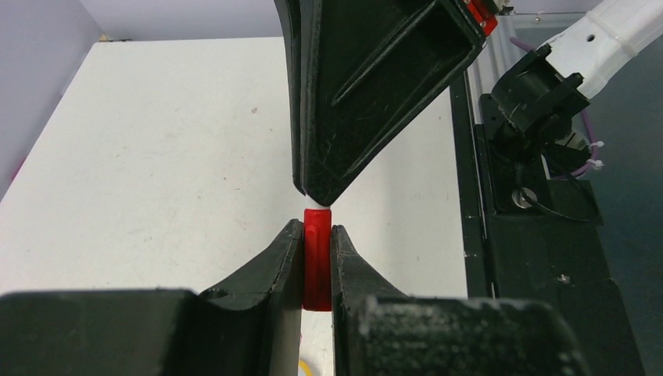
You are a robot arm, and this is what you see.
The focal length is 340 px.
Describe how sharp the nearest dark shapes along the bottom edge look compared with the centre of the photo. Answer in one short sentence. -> The nearest dark shapes along the bottom edge look blurrier than the centre.
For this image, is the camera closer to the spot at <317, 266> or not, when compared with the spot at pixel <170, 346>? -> no
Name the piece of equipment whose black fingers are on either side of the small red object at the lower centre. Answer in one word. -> Gripper
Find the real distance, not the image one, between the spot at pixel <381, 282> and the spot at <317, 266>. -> about 49 millimeters
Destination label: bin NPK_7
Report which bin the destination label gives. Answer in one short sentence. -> The destination label gives bin NPK_7.
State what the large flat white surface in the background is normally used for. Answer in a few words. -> Placing things on to work
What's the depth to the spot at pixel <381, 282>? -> about 83 millimeters
